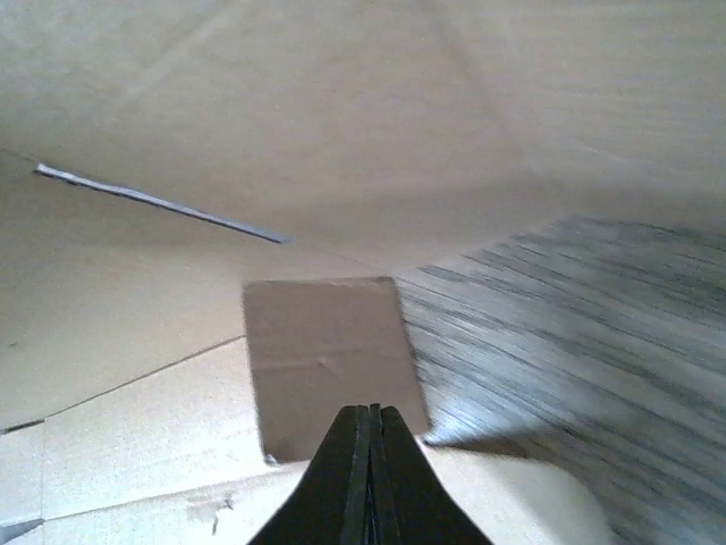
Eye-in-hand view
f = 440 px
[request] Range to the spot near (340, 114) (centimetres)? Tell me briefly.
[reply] Maybe 7.8 centimeters.
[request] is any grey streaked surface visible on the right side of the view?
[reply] yes, there is
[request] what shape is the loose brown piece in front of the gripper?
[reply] roughly square
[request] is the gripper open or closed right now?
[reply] The gripper looks closed, with its dark tips together.
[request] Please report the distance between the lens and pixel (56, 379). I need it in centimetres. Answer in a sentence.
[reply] It's about 19.8 centimeters away.
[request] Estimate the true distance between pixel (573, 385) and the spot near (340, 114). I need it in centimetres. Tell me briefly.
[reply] Close to 10.4 centimeters.
